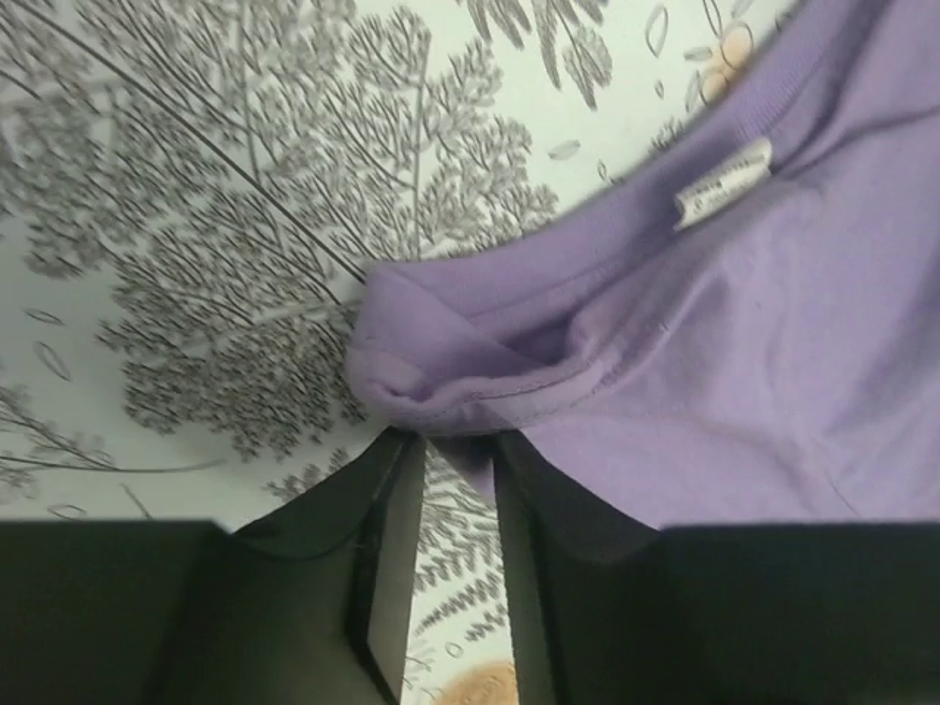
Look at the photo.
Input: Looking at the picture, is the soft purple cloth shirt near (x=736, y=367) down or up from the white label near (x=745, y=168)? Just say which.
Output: down
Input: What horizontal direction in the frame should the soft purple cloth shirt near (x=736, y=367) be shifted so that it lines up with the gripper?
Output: left
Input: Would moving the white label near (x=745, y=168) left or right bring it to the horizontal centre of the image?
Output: left
